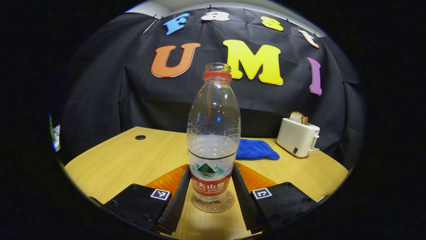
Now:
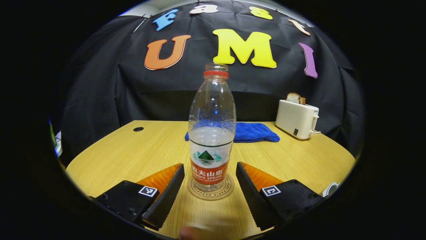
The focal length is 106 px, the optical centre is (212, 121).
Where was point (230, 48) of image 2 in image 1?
[239, 61]
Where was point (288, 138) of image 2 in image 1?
[288, 156]
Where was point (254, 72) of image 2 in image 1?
[260, 88]
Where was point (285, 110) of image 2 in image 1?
[287, 128]
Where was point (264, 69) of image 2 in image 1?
[270, 86]
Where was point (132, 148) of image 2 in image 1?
[135, 158]
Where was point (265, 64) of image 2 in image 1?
[272, 81]
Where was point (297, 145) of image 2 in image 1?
[295, 163]
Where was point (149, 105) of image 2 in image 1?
[153, 114]
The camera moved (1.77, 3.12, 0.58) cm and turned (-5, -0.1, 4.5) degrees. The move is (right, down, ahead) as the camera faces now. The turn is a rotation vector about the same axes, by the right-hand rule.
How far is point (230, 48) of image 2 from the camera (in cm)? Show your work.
Same point in image 1: (239, 61)
Lens distortion: too large to triangulate
Estimated depth ≈ 39.8 cm
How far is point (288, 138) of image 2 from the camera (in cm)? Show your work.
Same point in image 1: (288, 156)
Lens distortion: too large to triangulate
Estimated depth ≈ 33.2 cm
